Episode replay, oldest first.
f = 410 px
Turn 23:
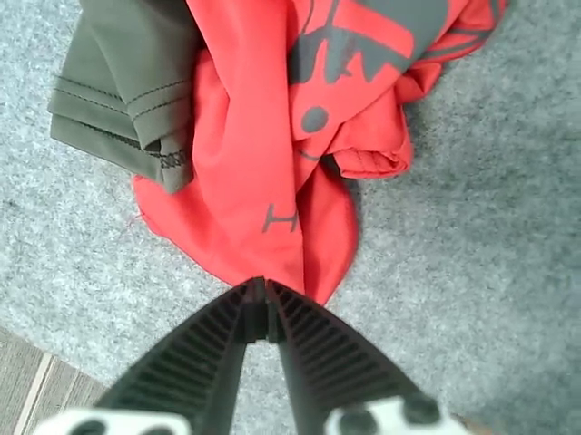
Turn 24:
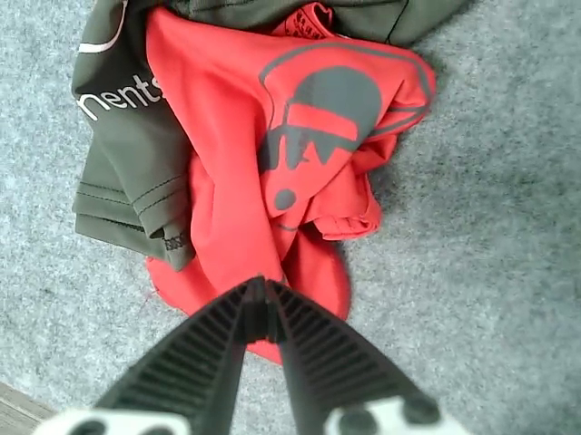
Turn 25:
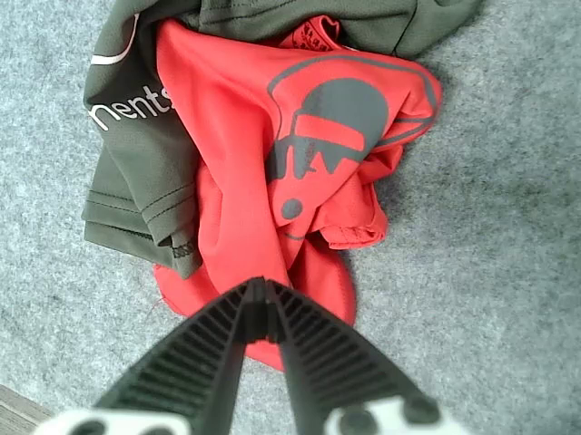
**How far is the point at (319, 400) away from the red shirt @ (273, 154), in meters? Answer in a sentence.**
A string stretched from the point at (319, 400) to the red shirt @ (273, 154) would measure 0.130 metres.

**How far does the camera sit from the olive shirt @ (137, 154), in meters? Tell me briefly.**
The olive shirt @ (137, 154) sits 0.204 metres from the camera.

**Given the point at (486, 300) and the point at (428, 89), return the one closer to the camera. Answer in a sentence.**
In the depth comparison of the point at (486, 300) and the point at (428, 89), the closer one is the point at (428, 89).

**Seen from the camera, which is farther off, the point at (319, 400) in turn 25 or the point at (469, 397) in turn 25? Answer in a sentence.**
Out of the point at (319, 400) in turn 25 and the point at (469, 397) in turn 25, the one further from the camera is the point at (469, 397) in turn 25.

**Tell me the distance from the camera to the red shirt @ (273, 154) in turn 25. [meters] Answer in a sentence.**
From the lens, the red shirt @ (273, 154) in turn 25 is about 0.192 metres away.

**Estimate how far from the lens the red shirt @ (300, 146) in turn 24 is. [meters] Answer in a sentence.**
The red shirt @ (300, 146) in turn 24 appears at a camera distance of 0.170 metres.

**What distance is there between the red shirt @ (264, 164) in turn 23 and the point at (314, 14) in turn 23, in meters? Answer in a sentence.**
Measured point to point, the red shirt @ (264, 164) in turn 23 and the point at (314, 14) in turn 23 are 0.057 metres apart.

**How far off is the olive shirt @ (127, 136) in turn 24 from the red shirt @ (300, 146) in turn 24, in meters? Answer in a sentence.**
The real-world distance between the red shirt @ (300, 146) in turn 24 and the olive shirt @ (127, 136) in turn 24 is approximately 0.090 metres.

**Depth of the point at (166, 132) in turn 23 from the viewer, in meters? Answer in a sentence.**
The image puts the point at (166, 132) in turn 23 at a depth of 0.167 metres.

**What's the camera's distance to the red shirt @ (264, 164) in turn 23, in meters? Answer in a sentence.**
The red shirt @ (264, 164) in turn 23 lies at roughly 0.158 metres from the camera.

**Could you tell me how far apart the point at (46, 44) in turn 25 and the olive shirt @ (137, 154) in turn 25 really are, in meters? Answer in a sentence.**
The olive shirt @ (137, 154) in turn 25 lies at a distance from the point at (46, 44) in turn 25 of about 0.148 metres.

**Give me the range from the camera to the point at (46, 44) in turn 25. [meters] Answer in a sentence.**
Measured from the camera, the point at (46, 44) in turn 25 is 0.280 metres away.

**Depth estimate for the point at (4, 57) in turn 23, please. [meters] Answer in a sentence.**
The depth at the point at (4, 57) in turn 23 is 0.232 metres.

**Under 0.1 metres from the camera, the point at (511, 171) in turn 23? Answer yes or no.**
no

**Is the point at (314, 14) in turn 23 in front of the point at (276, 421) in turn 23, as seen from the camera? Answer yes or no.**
yes

